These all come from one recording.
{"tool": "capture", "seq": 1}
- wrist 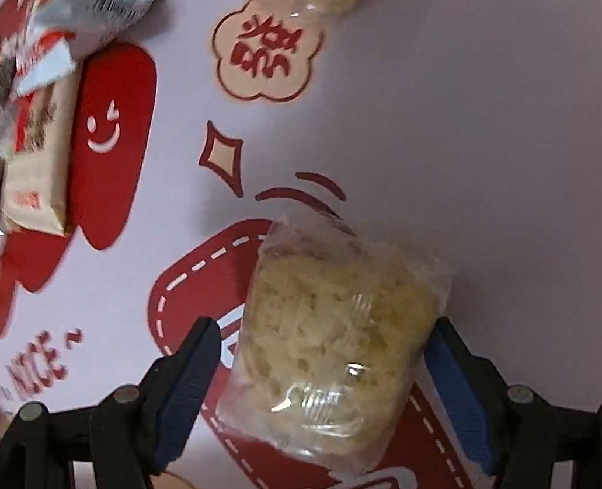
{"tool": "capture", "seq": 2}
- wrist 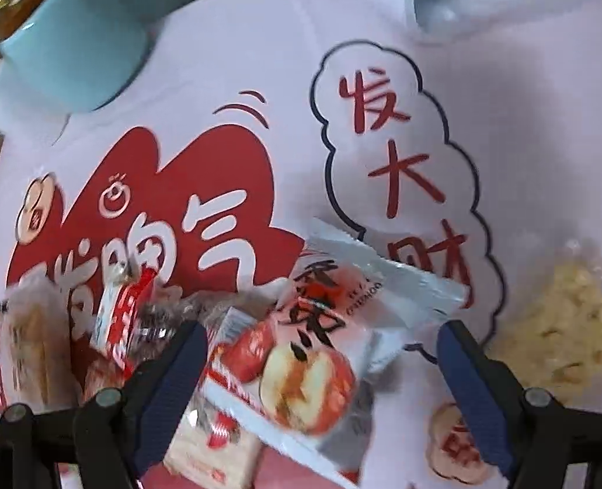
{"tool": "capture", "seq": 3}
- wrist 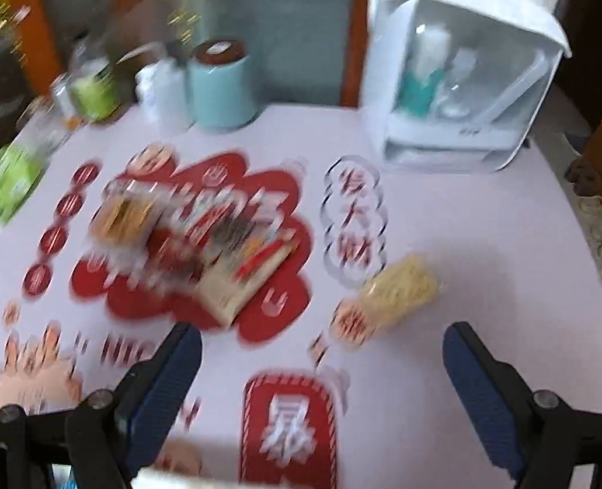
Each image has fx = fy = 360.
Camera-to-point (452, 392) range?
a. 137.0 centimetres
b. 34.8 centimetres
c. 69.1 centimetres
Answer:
b
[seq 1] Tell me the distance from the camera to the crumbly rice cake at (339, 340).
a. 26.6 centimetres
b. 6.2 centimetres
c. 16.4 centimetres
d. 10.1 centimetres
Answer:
d
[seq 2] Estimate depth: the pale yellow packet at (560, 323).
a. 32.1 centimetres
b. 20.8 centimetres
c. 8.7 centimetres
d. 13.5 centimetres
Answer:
d
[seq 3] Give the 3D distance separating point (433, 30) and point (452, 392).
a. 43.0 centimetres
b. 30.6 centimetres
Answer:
a
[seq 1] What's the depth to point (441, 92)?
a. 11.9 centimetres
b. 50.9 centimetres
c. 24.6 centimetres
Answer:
a
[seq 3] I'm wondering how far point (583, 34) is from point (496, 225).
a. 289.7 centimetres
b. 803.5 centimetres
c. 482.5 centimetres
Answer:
a
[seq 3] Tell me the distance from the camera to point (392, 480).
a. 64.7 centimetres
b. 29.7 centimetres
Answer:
b
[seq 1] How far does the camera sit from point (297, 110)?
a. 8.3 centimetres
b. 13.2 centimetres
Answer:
b
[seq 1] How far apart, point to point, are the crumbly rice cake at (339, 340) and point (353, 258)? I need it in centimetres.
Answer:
2.6 centimetres
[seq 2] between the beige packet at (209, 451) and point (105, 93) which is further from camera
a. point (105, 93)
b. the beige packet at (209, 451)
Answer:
a
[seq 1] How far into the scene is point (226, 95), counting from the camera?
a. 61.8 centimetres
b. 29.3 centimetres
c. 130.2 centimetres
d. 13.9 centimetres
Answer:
d
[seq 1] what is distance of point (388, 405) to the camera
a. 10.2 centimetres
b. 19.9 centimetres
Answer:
a
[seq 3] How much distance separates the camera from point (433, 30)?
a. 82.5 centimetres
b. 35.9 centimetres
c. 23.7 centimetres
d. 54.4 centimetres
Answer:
b
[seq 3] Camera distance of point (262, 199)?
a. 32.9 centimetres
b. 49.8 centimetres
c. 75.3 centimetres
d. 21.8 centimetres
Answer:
b
